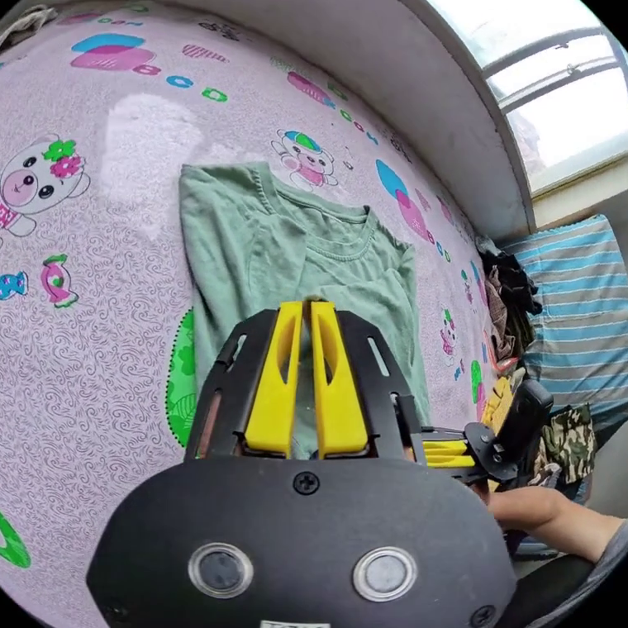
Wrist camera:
Operator: Please report the distance between the lens and the spot at (140, 288). A rough figure will do.
Robot: 14 cm
Operator: The spot at (443, 129) closer than 38 cm to the lens? Reply YES or NO.
Robot: NO
Operator: The spot at (347, 409) or the spot at (245, 266), which one's closer?
Robot: the spot at (347, 409)
Operator: Which one is closer up, the spot at (398, 279) or the spot at (221, 468)?
Robot: the spot at (221, 468)
Operator: How far do you reckon the spot at (425, 325) is from the spot at (221, 468)? A rough figure will do.
Robot: 44 cm
